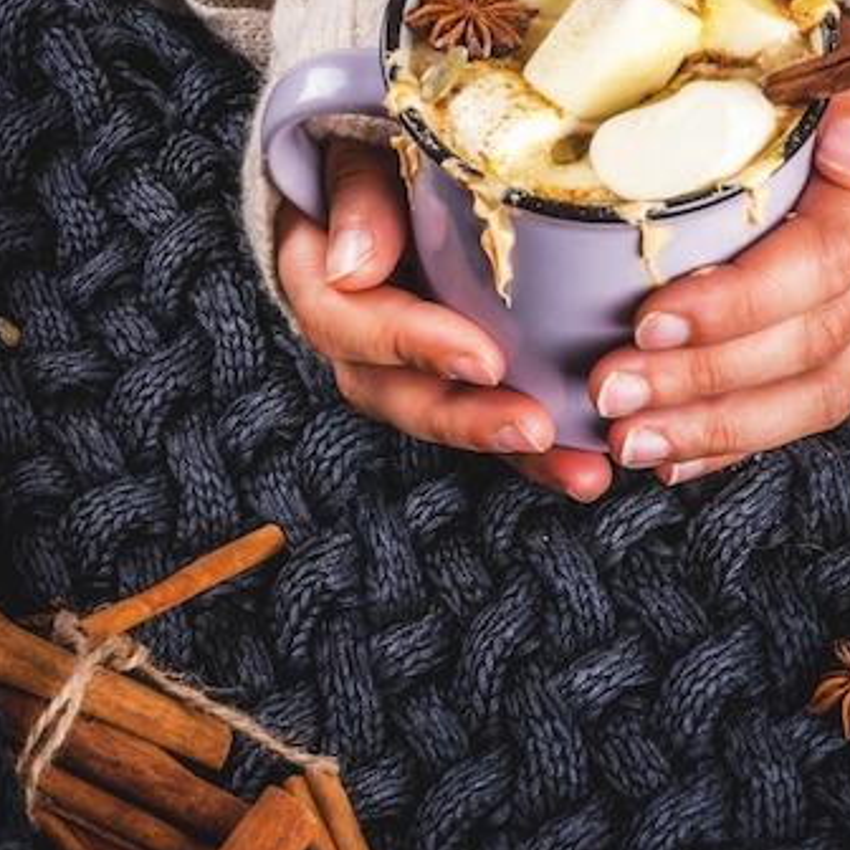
Operator: Please tell me the depth of the bundle of cinnamon sticks located at 175,813 as seen from the camera. [m] A rough figure will do.
Robot: It's about 0.49 metres away.
Operator: Please tell me the depth of the hot chocolate drink located at 605,59 as seen from the camera. [m] A rough figure will do.
Robot: It's about 0.44 metres away.
Operator: Please tell me the depth of the purple mug located at 550,239 as seen from the camera. [m] A rough figure will do.
Robot: It's about 0.44 metres away.
Operator: Between the hot chocolate drink located at 605,59 and the bundle of cinnamon sticks located at 175,813, how far is it, in m? A rough figure will do.
Robot: ~0.18 metres
